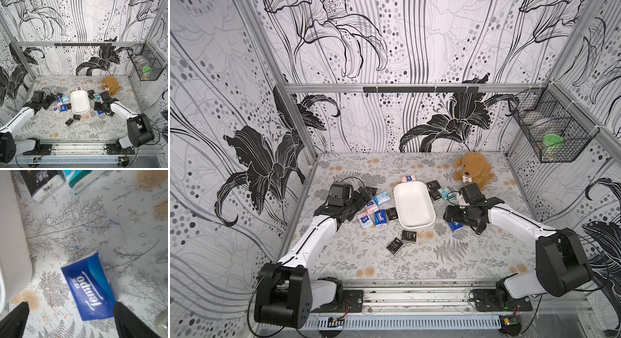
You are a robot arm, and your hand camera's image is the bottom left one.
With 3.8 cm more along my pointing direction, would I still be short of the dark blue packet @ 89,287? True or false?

False

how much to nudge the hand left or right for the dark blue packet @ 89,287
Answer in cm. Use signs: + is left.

-2.1

